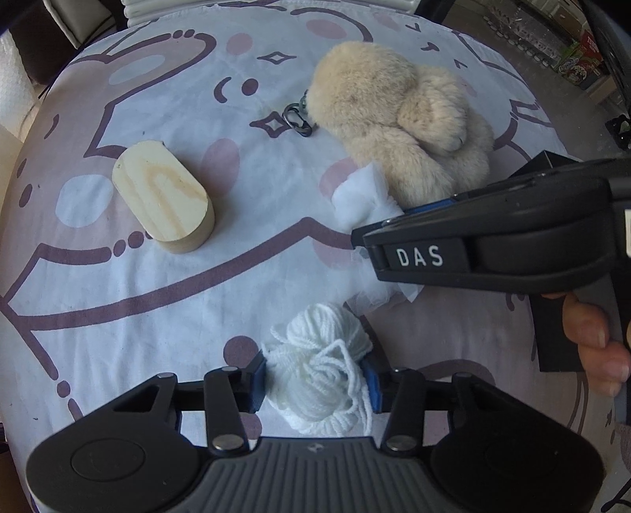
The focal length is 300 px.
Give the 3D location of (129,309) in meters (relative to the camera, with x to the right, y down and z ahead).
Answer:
(-0.120, 0.013, 0.164)

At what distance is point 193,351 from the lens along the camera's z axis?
166 mm

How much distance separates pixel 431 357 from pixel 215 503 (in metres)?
0.174

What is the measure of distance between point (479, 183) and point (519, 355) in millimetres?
144

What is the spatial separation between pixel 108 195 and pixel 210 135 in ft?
0.299

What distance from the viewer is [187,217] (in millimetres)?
159

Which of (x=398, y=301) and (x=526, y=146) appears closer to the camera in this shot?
(x=398, y=301)

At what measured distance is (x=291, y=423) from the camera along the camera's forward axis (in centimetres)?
12.9

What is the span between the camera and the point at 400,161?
16.7 cm

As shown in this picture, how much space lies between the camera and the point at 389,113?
0.158 m

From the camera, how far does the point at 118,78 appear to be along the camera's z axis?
198mm

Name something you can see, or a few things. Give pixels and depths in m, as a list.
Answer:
- oval wooden block [163, 195]: 0.160 m
- printed cloth [118, 296]: 0.165 m
- metal clasp [298, 118]: 0.207 m

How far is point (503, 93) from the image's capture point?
279 mm

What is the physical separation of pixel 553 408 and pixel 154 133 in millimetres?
433

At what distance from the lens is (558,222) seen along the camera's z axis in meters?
0.062

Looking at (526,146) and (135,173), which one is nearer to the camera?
(135,173)

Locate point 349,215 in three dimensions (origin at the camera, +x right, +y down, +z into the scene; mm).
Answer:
(21, -45, 175)

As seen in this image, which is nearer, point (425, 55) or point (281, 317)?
point (281, 317)
